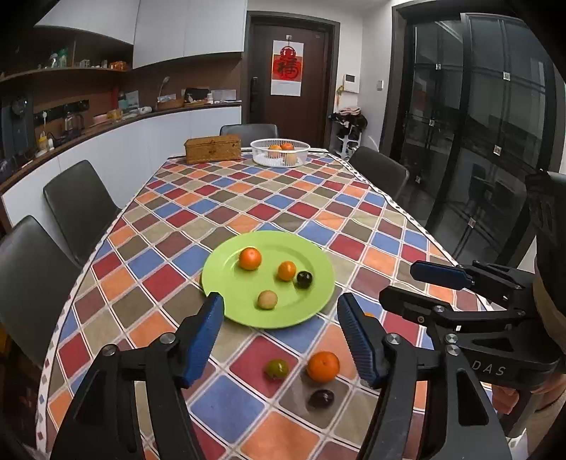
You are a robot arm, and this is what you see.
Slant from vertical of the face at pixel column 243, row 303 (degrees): 72
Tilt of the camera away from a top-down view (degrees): 56
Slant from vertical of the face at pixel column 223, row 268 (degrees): 69
